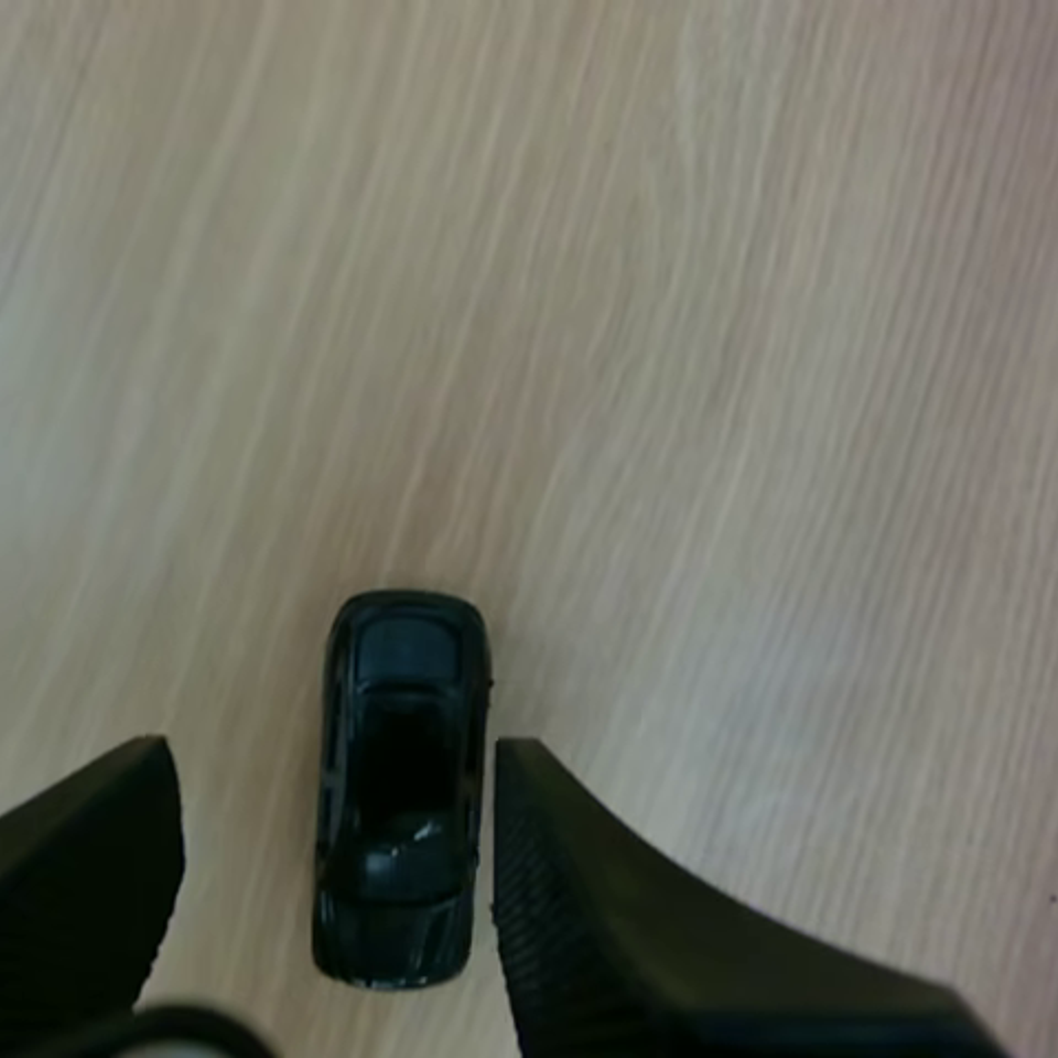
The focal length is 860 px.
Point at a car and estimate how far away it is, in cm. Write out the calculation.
Location: (406, 655)
Opposite edges: (391, 989), (412, 590)
Size in pixels = √((412 - 391)² + (989 - 590)²) = 400 px
True size ≈ 6.7 cm
Depth = focal length × true size / size in pixels = 860 × 6.7 / 400 = 14.4 cm
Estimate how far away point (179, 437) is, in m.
0.159
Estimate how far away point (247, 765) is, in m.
0.158
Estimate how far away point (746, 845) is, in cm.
16.2
